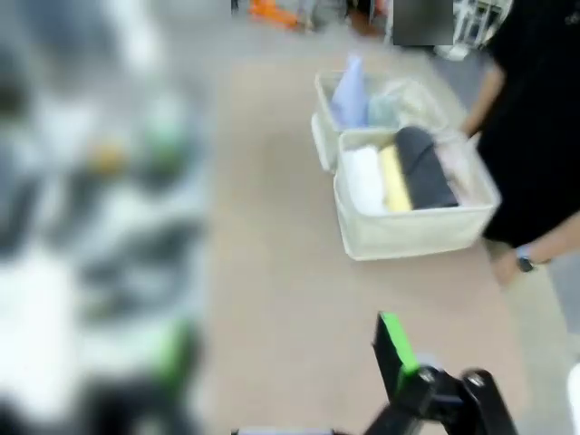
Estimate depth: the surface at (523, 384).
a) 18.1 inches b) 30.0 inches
a

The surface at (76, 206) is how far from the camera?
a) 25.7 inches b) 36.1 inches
b

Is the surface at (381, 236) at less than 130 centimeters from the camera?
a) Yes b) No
a

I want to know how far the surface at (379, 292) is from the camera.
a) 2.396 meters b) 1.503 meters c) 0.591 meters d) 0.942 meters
c

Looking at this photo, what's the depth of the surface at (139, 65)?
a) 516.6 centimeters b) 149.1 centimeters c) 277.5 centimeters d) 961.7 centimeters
c

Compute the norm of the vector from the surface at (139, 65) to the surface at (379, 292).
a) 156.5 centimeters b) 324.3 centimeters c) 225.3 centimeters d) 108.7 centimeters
b

